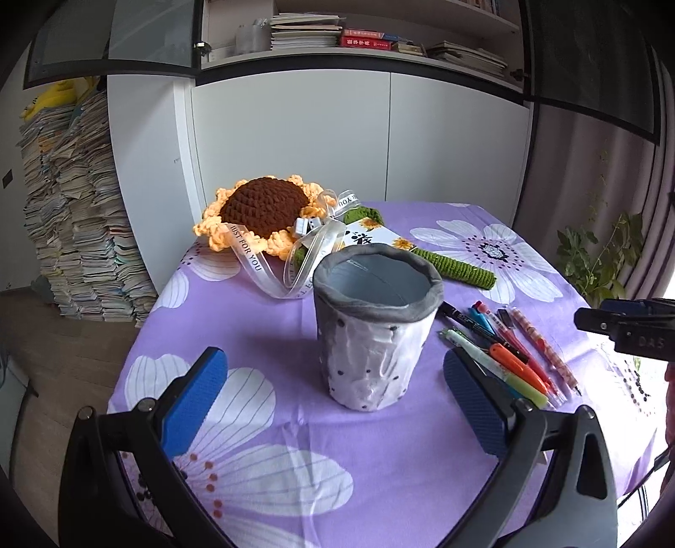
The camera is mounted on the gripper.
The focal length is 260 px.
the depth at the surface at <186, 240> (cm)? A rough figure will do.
63 centimeters
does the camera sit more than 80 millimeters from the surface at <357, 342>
Yep
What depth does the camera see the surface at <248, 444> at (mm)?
142 millimeters
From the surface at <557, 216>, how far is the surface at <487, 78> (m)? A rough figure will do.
0.50 meters
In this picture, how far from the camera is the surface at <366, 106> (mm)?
554 millimeters
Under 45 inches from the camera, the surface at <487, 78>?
Yep
